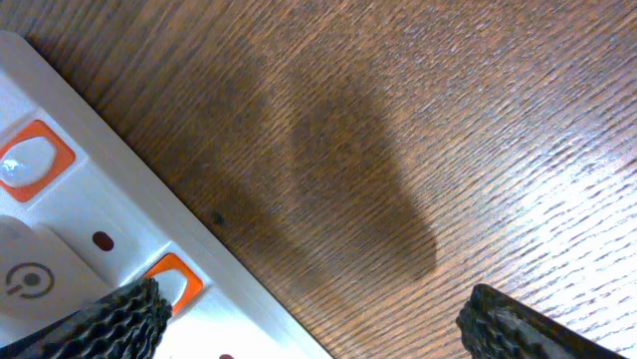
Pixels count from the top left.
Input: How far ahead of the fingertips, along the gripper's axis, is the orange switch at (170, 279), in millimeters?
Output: around 9 mm
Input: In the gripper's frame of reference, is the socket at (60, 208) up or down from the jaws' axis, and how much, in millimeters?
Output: 21 mm up
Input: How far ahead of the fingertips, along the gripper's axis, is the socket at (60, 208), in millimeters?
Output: around 14 mm
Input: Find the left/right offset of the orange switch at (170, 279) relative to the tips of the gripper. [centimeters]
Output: 4.7 cm to the left
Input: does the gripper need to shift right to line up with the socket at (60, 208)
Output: no
